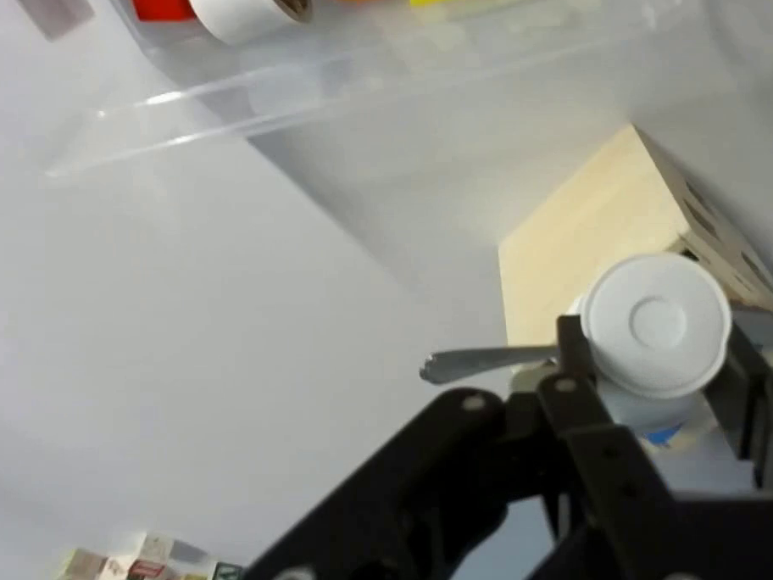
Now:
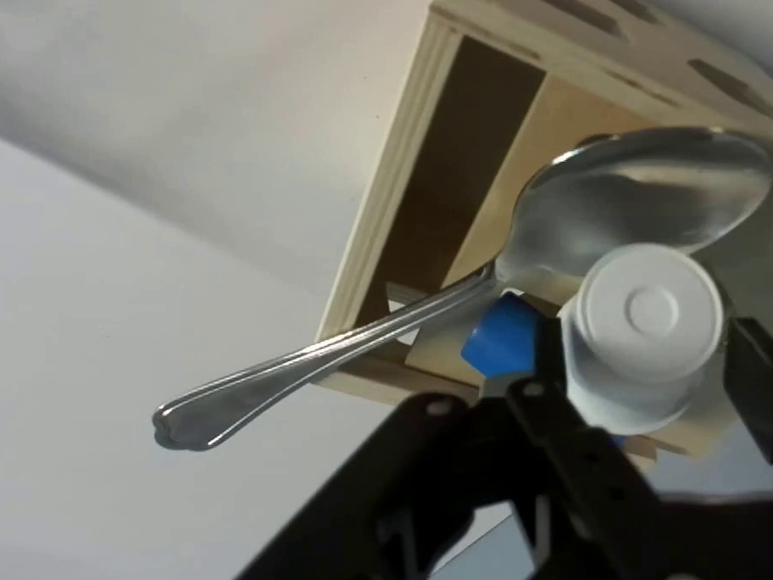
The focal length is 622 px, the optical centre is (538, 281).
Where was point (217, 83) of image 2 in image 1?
[435, 165]
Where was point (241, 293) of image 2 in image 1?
[368, 291]
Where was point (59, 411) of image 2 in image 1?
[166, 346]
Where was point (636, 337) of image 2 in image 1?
moved
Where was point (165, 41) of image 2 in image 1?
[417, 135]
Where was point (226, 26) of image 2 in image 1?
[460, 137]
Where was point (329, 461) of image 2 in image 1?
[358, 422]
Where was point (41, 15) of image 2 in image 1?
[348, 100]
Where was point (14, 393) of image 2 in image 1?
[139, 325]
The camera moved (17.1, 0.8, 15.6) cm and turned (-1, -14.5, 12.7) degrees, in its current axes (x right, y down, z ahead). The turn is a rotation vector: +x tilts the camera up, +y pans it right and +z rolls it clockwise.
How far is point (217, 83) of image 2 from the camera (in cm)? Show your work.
In image 1: (435, 165)
Lens distortion: small
Corrected for the turn = (435, 165) rotated by (1, 14.5, -12.7) degrees = (568, 163)
Parallax in x = 568 - 217 = 351 px
Pixels from centre = 568 - 538 = 30 px
Depth = (focal length × move right - pixels from centre × move ahead) / parallax = (622 × 17.1 - 30 × 15.6) / 351 = (10636.2 - 468) / 351 = 10168.2 / 351 = 29.0 cm
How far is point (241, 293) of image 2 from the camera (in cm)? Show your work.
In image 1: (368, 291)
Lens distortion: small
Corrected for the turn = (368, 291) rotated by (1, 14.5, -12.7) degrees = (533, 299)
Parallax in x = 533 - 241 = 292 px
Pixels from centre = 533 - 538 = -5 px
Depth = (focal length × move right - pixels from centre × move ahead) / parallax = (622 × 17.1 - (-5) × 15.6) / 292 = (10636.2 - (-78)) / 292 = 10714.2 / 292 = 36.7 cm
